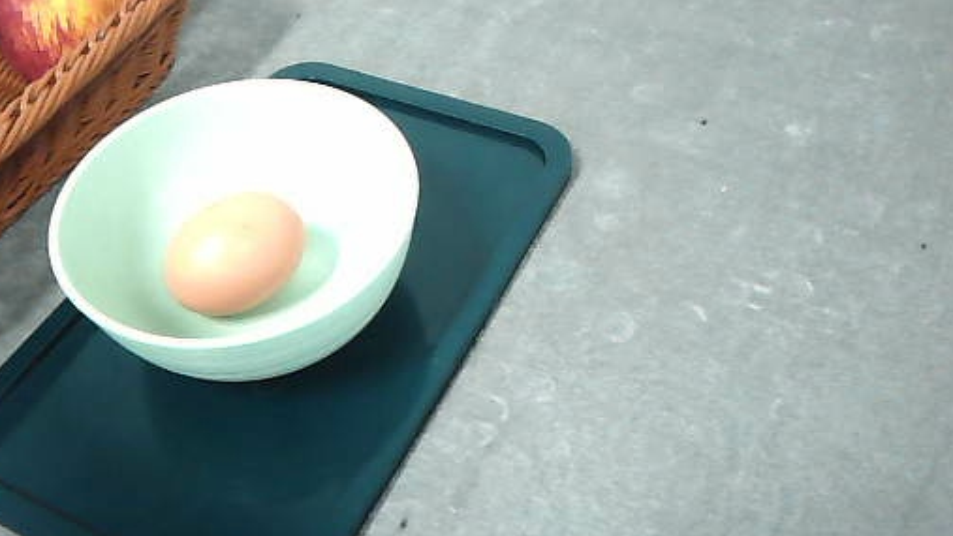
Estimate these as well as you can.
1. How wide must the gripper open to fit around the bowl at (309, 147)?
Approximately 128 mm.
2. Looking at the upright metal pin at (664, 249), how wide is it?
Upright metal pin not found.
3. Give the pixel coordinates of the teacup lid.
No teacup lid in this image.
